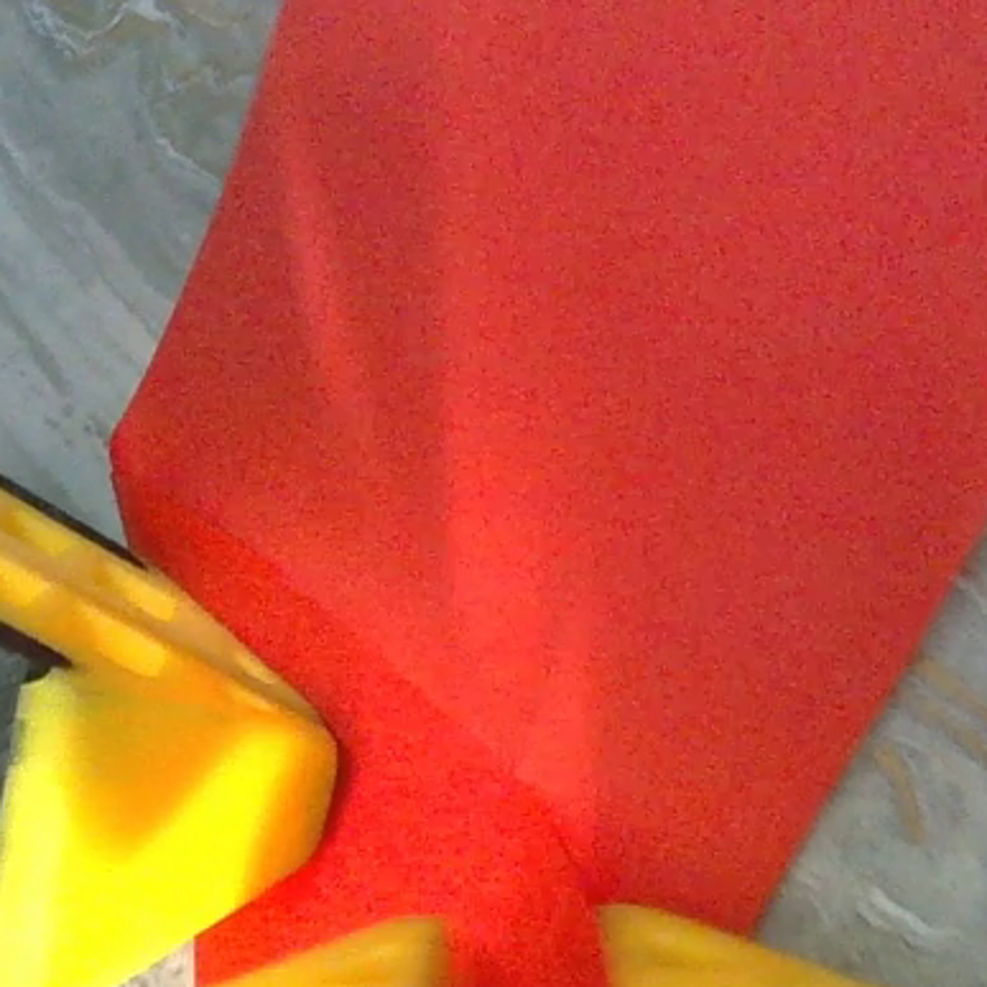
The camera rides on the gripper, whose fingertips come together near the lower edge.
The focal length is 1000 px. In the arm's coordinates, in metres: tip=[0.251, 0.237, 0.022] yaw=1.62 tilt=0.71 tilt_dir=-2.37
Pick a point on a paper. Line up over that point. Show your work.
Paper: pixel (717, 404)
Spot straight below the gripper: (552, 944)
Error right in the image ≈ 0.019 m
Error up in the image ≈ 0.051 m
Image right, in the arm's axes = (cos(yaw), sin(yaw)) = (cos(1.62), sin(1.62)) = (-0.049, 0.999)
Image up, in the arm's axes = (-sin(yaw), cos(yaw)) = (-0.999, -0.049)
Move = error right × image right + error up × image up = 0.019 × (-0.049, 0.999) + 0.051 × (-0.999, -0.049) = (-0.052, 0.016) m
Goal = tip + move = (0.251, 0.237) + (-0.052, 0.016) = (0.199, 0.253) m
Distance to move = √((-0.052)² + 0.016²) = 0.054 m
Lined up already (within 0.02 m)? 0.054 ≥ 0.02, so no
